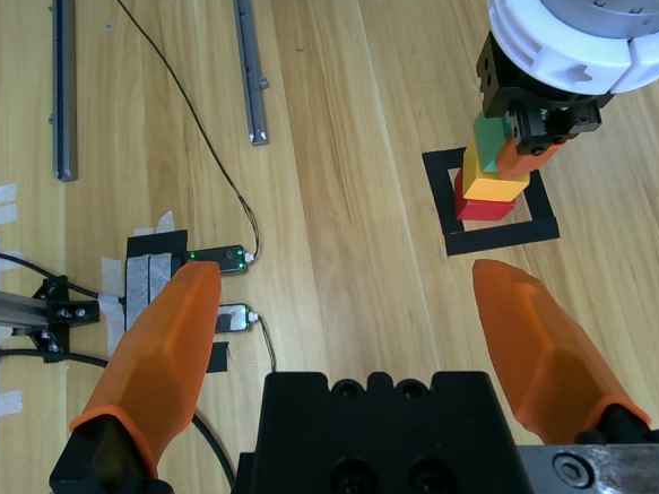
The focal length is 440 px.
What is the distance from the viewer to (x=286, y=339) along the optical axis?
0.378 meters

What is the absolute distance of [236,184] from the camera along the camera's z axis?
0.418m

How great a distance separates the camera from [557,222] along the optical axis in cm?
39.5

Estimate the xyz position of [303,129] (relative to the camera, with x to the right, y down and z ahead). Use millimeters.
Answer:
(-25, -114, 431)

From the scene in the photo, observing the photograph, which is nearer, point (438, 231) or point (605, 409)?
point (605, 409)

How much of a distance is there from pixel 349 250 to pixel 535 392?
0.295 metres

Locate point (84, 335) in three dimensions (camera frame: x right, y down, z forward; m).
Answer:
(-0.216, 0.077, 0.386)

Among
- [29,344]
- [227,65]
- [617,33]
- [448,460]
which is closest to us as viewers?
[448,460]

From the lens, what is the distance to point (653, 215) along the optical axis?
15.47 inches

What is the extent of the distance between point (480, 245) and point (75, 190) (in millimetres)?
384

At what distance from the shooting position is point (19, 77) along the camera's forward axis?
46.0 centimetres

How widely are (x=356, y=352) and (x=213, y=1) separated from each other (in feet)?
1.299

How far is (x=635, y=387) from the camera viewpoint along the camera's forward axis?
355mm

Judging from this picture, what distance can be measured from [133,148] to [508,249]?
36.5cm

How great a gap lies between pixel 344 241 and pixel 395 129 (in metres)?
0.122

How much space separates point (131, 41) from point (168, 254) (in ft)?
0.816

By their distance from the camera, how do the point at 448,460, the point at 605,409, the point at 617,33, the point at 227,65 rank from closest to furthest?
the point at 448,460 → the point at 605,409 → the point at 617,33 → the point at 227,65

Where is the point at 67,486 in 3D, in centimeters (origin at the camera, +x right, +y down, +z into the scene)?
(-4.3, 4.0, 7.2)

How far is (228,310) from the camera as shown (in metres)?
0.375

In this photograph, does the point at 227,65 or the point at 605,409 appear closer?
the point at 605,409

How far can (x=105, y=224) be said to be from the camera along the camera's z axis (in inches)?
16.25

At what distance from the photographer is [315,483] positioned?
0.208ft

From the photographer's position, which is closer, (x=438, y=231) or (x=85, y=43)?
(x=438, y=231)
